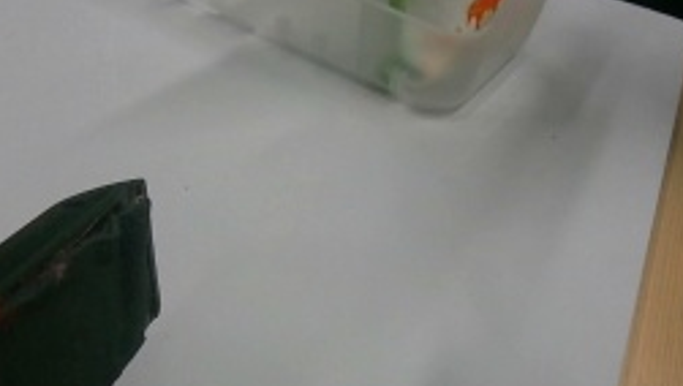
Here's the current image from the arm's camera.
The depth of the container @ [346, 12] is 29 centimeters.
The depth of the spot at [44, 289] is 7 centimeters.
The depth of the spot at [346, 159] is 27 centimeters.
The depth of the spot at [327, 180] is 26 centimeters.
The depth of the spot at [278, 332] is 20 centimeters.
The depth of the spot at [583, 61] is 38 centimeters.
From where the picture was taken, the spot at [499, 112] is about 32 centimeters away.
The camera is separated from the spot at [629, 357] by 23 centimeters.
